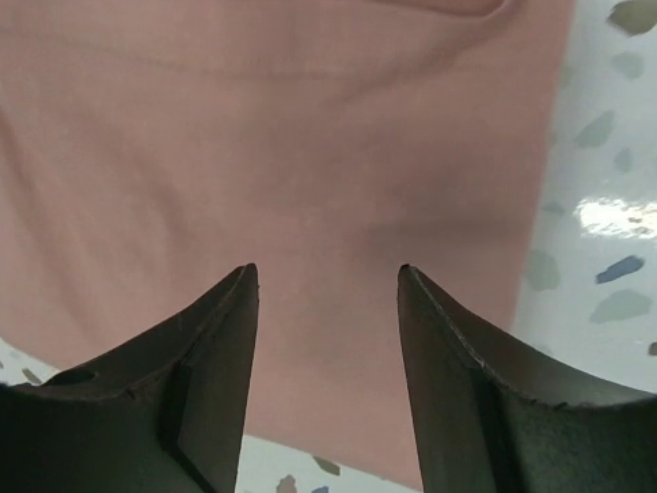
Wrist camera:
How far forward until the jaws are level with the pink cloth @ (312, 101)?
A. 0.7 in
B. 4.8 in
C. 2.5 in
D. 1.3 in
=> C
